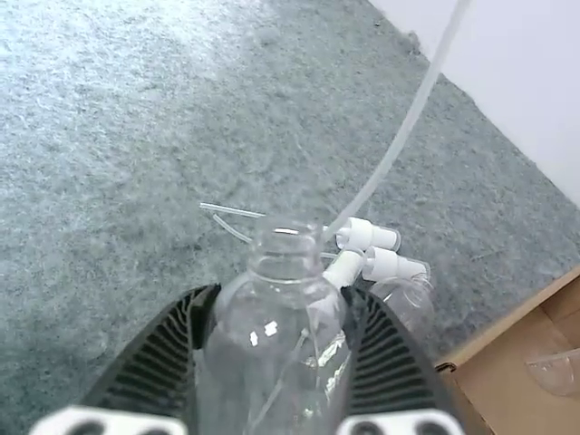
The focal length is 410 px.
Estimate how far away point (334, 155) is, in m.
0.35
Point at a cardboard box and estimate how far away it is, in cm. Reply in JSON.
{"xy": [504, 402], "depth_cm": 26.8}
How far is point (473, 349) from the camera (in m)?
0.22
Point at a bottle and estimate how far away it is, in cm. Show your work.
Position in the image: (273, 357)
Edges: (207, 326), (342, 326)
Span in pixels = 342 − 207 = 135 px
Physical span ≈ 3.8 cm
Distance from the camera = focal length × physical span ÷ span in pixels = 410 × 3.8 ÷ 135 = 11.5 cm
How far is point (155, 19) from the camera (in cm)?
38.2
